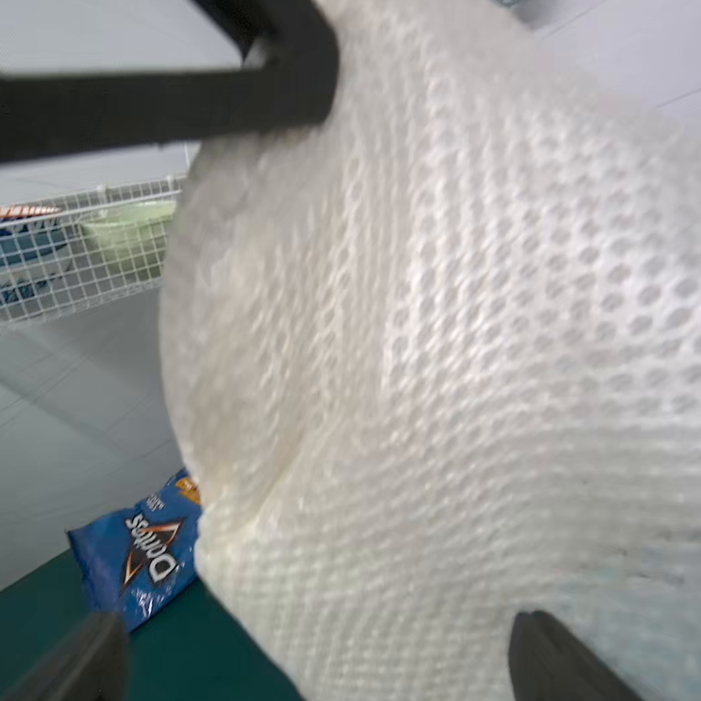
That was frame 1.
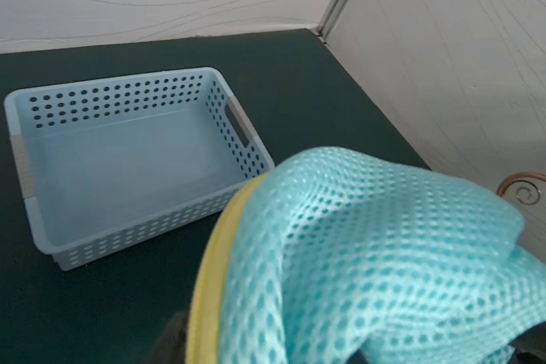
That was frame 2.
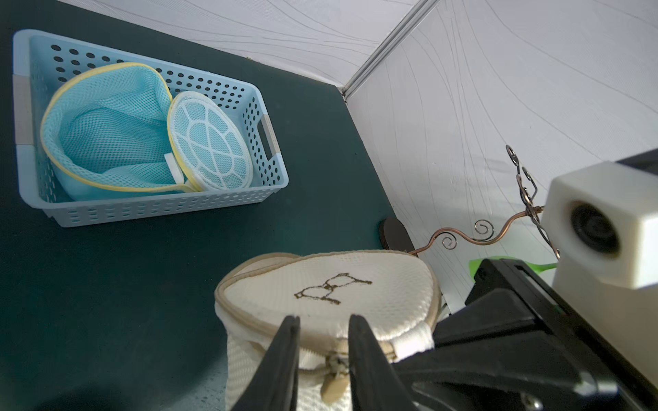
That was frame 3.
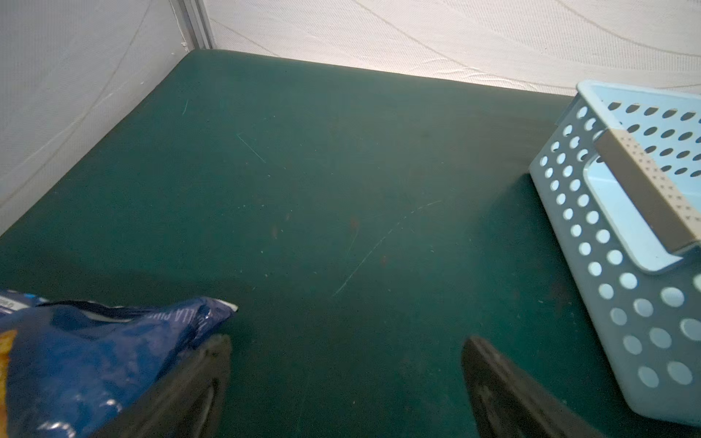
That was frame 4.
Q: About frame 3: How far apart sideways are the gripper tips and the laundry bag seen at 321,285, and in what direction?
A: 0.1in to the left.
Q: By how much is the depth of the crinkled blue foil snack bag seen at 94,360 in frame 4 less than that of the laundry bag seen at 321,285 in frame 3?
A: 2.2in.
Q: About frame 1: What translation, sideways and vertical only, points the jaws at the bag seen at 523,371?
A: 1.7in to the right, 1.9in up.
